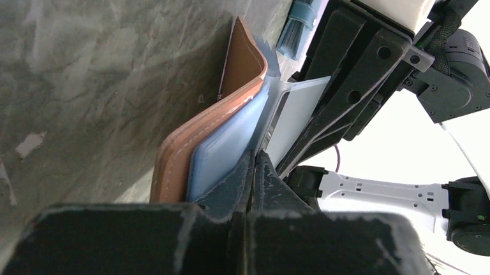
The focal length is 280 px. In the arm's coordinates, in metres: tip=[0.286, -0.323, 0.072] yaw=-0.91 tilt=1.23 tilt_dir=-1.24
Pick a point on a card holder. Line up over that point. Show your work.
Card holder: at (196, 132)
Going straight down, the gripper lands at: (164, 120)
Gap right in the image ≈ -0.012 m, after correcting for the viewing angle (in raw pixels, the point is right of the landing spot)
Gap up in the image ≈ 0.053 m, after correcting for the viewing angle (in raw pixels, the point is below the landing spot)
Image right, in the arm's axes = (cos(yaw), sin(yaw)) = (cos(-0.91), sin(-0.91)) = (0.614, -0.790)
Image up, in the arm's axes = (-sin(yaw), cos(yaw)) = (0.790, 0.614)
Move = gap right × image right + gap up × image up = -0.012 × (0.614, -0.790) + 0.053 × (0.790, 0.614) = (0.035, 0.042) m
Goal = tip + move = (0.286, -0.323) + (0.035, 0.042) = (0.321, -0.281) m
Distance to move = √(0.035² + 0.042²) = 0.055 m
Lined up to begin with (within 0.02 m)? 0.055 ≥ 0.02, so no
